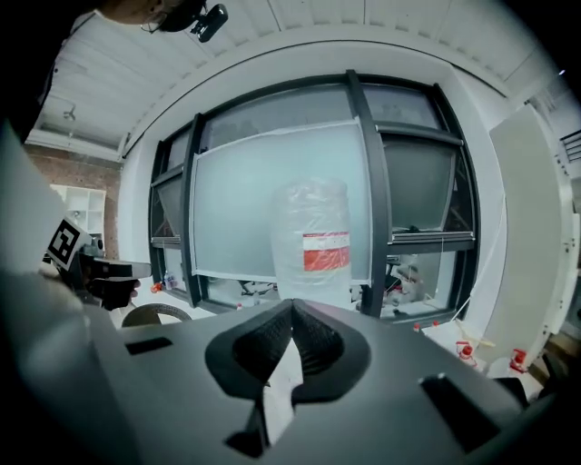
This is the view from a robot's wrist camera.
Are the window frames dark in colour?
Yes, they're dark grey.
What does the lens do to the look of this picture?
It gives a wide fisheye view, with curved lines and dark corners.
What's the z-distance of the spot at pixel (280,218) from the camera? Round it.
39 cm
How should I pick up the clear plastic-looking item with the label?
Grip it gently, so it doesn't crumple or tear.
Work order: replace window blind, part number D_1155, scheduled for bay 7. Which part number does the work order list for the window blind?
The work order lists part number D_1155.
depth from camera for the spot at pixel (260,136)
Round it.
104 cm
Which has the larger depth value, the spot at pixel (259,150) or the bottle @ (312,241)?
the spot at pixel (259,150)
